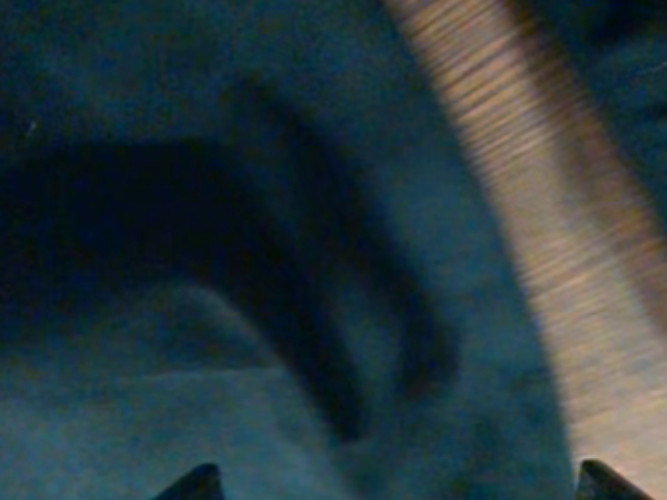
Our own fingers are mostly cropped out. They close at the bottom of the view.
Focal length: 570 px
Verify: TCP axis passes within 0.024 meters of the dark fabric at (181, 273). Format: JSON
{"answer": false}

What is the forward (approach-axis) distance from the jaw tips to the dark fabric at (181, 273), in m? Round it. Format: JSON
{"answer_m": 0.05}

